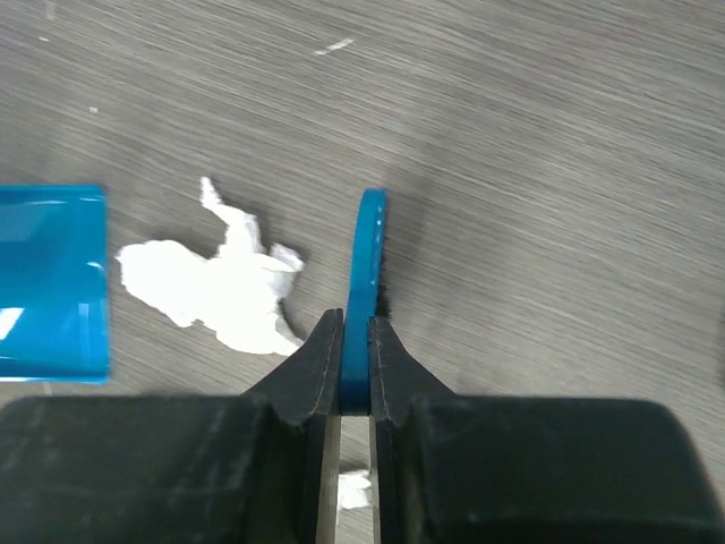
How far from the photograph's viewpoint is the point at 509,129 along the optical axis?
0.804 feet

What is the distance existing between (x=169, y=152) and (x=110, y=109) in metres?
0.049

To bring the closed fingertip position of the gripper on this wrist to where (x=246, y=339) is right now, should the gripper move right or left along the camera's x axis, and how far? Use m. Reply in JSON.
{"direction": "left", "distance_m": 0.069}

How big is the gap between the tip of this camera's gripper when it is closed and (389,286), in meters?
0.114

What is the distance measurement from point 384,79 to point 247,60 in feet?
0.274

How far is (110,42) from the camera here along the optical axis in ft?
0.898

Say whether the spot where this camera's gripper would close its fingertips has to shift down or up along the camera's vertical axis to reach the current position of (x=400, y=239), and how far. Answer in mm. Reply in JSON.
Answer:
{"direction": "up", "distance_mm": 36}

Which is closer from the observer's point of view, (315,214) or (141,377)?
(315,214)

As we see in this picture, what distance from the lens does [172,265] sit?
0.279 m

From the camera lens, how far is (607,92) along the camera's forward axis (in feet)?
0.775

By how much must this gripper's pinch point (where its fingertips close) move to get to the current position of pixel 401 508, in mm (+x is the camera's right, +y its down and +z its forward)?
(8, 12, -93)

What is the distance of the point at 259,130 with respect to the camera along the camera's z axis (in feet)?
0.870

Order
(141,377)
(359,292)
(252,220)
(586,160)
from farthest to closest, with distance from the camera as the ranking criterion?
(141,377), (252,220), (586,160), (359,292)

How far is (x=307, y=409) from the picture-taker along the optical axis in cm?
7.2

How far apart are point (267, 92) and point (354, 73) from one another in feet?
0.172

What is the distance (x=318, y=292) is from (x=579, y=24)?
0.677ft

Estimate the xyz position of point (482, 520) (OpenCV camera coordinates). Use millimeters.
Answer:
(8, 16, 29)

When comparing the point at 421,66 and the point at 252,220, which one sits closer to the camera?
the point at 421,66

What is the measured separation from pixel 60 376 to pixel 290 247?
184 mm

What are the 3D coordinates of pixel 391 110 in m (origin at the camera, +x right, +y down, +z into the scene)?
(0.016, -0.092, 0.253)

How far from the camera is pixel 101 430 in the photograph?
1.29 inches

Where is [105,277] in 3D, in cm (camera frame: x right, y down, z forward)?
(-16.9, 0.4, 28.8)

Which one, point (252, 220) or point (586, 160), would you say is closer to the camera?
point (586, 160)

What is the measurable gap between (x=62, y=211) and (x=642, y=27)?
1.172 feet

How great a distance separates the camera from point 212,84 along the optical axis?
0.875 feet

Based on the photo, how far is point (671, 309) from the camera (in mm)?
241

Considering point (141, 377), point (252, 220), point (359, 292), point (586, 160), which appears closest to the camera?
point (359, 292)
